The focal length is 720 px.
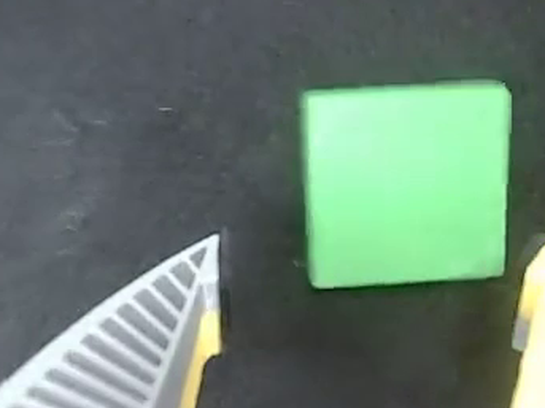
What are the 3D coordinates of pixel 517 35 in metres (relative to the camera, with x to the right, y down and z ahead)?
(0.048, -0.033, 0.138)

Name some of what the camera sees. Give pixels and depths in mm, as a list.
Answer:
- green square block (405, 184): 133 mm

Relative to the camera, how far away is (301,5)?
13.5 cm

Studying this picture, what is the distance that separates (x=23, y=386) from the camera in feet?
0.307

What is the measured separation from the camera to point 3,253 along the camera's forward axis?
143 millimetres

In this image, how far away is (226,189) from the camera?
0.143m

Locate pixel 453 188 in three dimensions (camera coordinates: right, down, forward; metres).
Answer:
(0.034, -0.003, 0.133)

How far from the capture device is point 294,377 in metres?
0.153

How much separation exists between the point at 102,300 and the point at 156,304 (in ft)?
0.130

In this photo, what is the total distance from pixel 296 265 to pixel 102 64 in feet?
0.181

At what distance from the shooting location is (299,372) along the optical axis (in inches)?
6.01

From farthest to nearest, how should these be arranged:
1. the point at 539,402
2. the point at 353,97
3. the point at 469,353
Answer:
the point at 469,353 > the point at 353,97 > the point at 539,402

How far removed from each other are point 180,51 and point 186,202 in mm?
30

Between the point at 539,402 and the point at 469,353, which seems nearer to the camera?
the point at 539,402

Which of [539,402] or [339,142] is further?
[339,142]

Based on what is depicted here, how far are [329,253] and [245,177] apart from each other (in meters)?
0.023

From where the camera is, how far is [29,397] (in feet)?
0.302

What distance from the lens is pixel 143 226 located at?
14.3 cm
